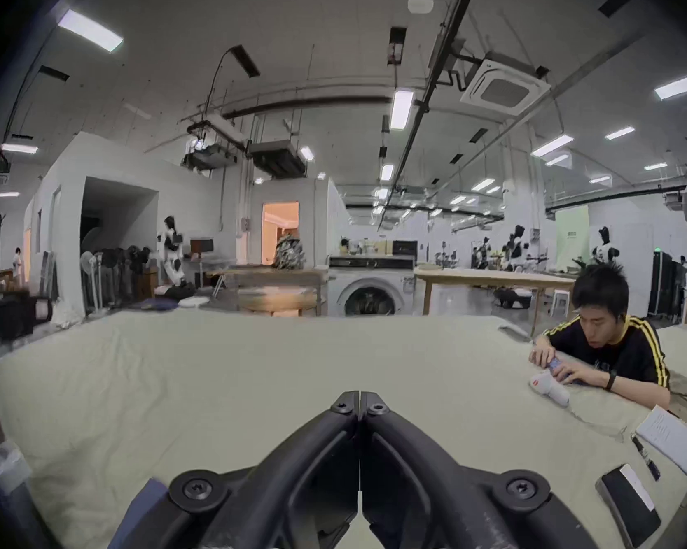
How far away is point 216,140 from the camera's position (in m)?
4.851

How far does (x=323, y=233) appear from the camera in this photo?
6.595m

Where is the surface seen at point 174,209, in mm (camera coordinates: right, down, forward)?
(-3970, -1579, 4498)

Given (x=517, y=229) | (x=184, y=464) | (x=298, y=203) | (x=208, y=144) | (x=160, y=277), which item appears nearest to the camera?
(x=184, y=464)

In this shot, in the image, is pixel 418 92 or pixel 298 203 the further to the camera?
pixel 298 203

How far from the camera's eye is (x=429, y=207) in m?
7.999

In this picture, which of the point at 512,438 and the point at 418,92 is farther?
the point at 418,92

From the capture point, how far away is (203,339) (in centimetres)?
71.0

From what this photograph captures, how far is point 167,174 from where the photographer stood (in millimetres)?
4116

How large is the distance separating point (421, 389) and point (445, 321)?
0.586m

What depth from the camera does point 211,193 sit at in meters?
5.775

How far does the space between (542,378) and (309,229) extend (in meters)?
6.558

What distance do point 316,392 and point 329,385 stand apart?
40mm

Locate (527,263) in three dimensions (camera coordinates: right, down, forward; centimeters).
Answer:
(331.2, -25.8, 336.3)

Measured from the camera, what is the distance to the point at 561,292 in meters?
2.832

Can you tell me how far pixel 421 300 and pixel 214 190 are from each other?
6.603 metres

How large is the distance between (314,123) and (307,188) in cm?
239.9

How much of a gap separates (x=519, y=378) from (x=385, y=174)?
25.097ft

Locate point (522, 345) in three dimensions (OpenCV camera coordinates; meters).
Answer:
(0.638, 0.245, 0.644)

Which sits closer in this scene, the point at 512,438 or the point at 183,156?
the point at 512,438

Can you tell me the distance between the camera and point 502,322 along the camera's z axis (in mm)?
917

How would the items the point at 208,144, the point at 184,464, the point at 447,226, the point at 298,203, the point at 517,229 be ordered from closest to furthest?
the point at 184,464 < the point at 517,229 < the point at 208,144 < the point at 298,203 < the point at 447,226

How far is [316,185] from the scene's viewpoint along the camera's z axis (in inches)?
255.48
